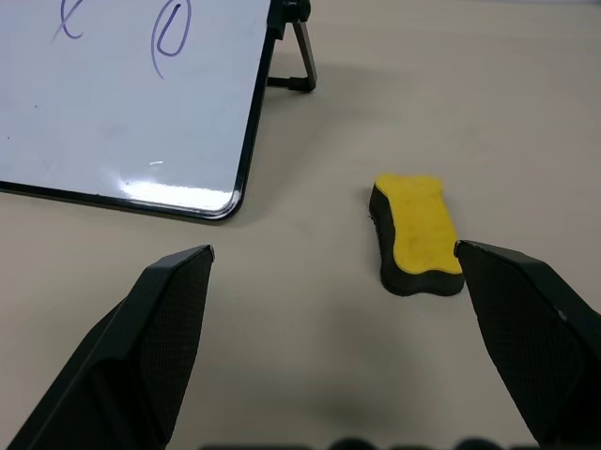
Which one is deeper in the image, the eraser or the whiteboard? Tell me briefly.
The whiteboard.
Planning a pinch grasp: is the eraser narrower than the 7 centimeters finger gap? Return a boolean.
true
